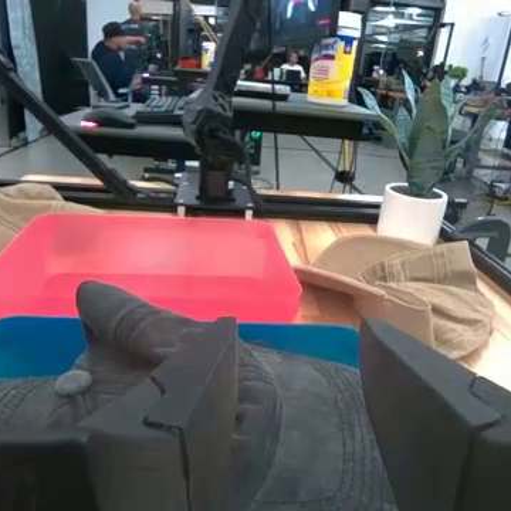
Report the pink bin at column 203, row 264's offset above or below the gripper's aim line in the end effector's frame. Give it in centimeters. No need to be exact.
14 cm down
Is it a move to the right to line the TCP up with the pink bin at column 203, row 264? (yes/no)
no
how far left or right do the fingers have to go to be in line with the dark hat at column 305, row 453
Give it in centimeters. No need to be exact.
1 cm right
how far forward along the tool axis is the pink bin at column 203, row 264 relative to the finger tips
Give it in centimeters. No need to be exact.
41 cm
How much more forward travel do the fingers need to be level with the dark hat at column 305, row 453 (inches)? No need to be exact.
3 in
